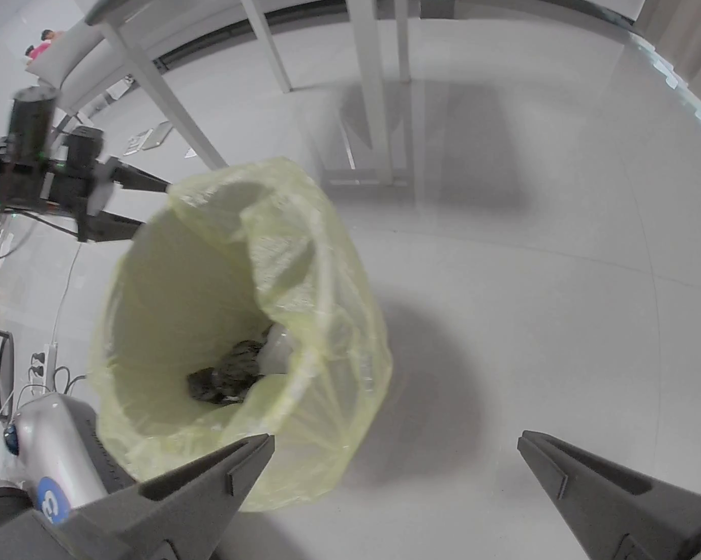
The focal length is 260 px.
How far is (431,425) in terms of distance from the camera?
307 mm

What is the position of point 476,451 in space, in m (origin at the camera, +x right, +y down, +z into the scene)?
(0.162, 0.227, 0.278)

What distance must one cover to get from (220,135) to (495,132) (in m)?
0.70

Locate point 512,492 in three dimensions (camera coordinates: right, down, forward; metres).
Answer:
(0.211, 0.287, 0.242)

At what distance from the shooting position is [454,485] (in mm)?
269

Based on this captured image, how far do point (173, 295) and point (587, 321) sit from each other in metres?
0.55

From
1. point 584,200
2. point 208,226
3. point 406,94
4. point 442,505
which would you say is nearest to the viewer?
point 208,226

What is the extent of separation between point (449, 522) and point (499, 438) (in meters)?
0.14

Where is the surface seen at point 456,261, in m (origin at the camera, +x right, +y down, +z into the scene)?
(0.160, -0.030, 0.382)

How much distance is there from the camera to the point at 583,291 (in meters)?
0.31

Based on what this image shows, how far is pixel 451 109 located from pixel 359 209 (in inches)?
13.31

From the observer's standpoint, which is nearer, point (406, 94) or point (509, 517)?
point (509, 517)

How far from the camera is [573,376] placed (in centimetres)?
27.5

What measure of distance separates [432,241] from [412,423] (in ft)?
0.90

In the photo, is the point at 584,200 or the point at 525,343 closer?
the point at 525,343

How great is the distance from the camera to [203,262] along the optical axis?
0.27m

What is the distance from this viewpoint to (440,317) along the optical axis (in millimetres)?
358

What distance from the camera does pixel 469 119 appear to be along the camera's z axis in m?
0.49

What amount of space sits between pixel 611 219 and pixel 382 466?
58.1 centimetres

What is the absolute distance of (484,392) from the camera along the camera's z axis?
0.30 meters

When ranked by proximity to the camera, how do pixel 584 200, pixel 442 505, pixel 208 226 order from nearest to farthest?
1. pixel 208 226
2. pixel 442 505
3. pixel 584 200

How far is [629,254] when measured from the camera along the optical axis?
30.8cm

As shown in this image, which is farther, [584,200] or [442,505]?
[584,200]
